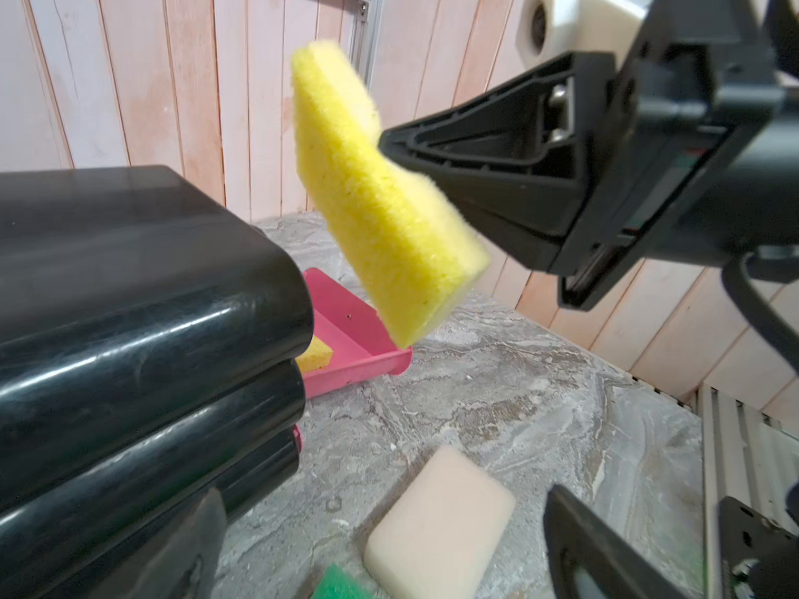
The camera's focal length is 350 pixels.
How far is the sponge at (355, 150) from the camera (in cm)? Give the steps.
Actual size ~ 11.6 cm
Edges: (298, 50), (449, 312)
Size in pixels = sqrt((449 - 298)**2 + (312 - 50)**2) = 302 px
Distance = focal length * actual size / size in pixels = 350 * 11.6 / 302 = 13.4 cm
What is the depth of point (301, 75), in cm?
14.3
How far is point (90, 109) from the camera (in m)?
0.440
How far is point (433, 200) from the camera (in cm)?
12.8
